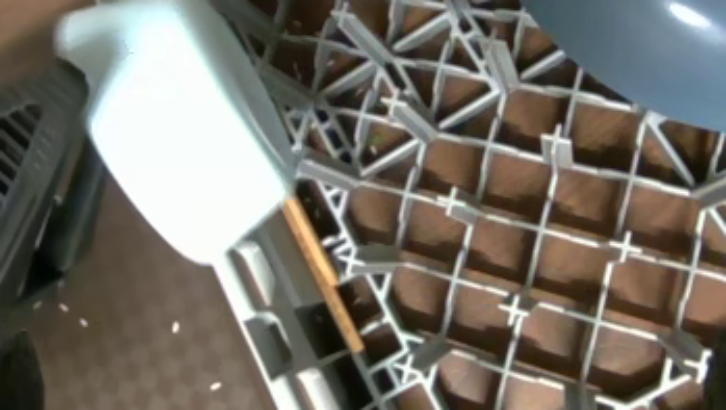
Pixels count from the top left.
[request] Is the surface at (469, 119) more than 30 centimetres from where the picture was taken?
[reply] Yes
[request] Need depth of the surface at (288, 5) from the camera. Tell me briefly.
[reply] The depth is 42.2 centimetres.
[request] What's the depth to the surface at (581, 215)? Tell me briefly.
[reply] Maybe 36.3 centimetres.
